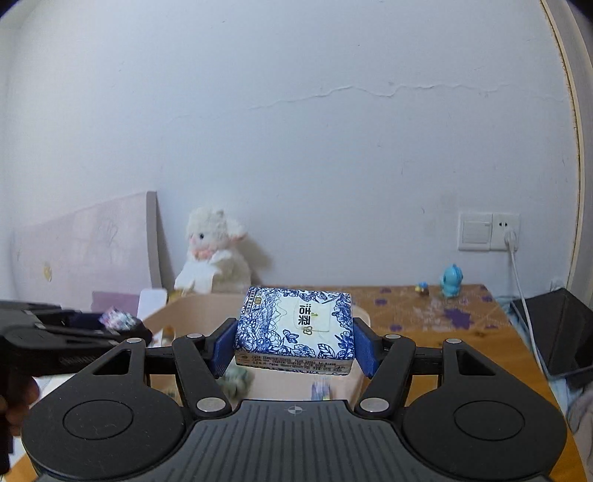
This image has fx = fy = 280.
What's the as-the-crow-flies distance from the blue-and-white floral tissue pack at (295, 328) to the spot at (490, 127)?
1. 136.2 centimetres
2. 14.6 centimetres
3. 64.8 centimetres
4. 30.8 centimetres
3

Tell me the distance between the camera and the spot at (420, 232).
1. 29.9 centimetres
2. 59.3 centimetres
2

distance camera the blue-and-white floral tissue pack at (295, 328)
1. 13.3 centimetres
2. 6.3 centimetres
1

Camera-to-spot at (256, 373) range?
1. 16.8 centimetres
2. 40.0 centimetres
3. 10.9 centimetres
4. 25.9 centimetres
2

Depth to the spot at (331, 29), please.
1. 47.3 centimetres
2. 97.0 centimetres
1

